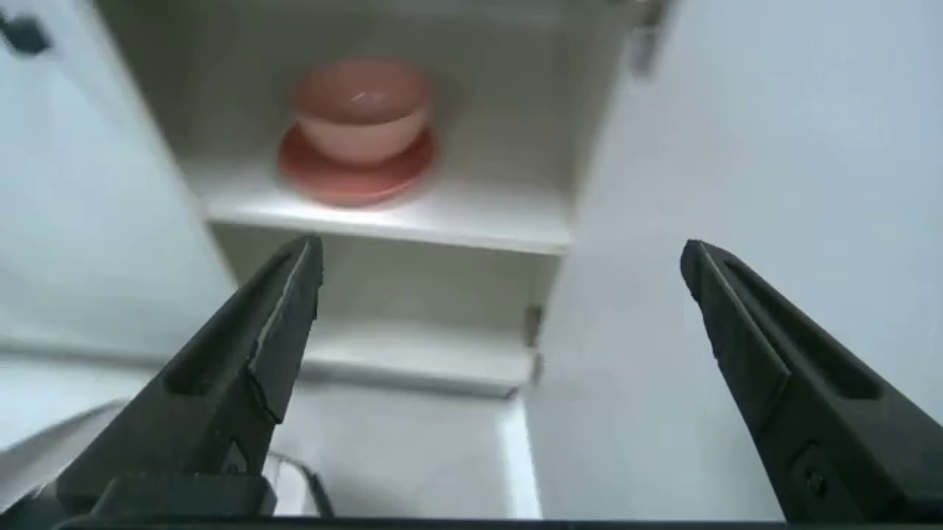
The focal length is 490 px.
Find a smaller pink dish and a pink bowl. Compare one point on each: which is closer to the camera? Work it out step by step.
Smaller pink dish: at (339, 184), depth ≈ 48.9 cm
Pink bowl: at (361, 96), depth ≈ 55.2 cm
Comparison: 48.9 < 55.2
Answer: smaller pink dish
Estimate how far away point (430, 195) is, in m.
0.506
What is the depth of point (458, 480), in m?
0.729
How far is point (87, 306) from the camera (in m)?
0.626
